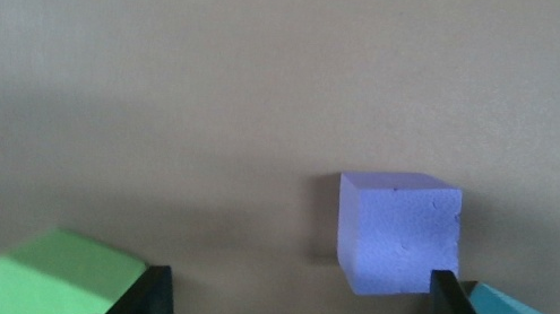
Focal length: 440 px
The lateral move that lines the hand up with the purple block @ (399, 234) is 5 cm right.
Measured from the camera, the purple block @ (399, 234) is 23 cm away.
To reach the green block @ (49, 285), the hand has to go left.
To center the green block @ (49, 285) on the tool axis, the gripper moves 13 cm left and 2 cm down.
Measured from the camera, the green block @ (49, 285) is 21 cm away.
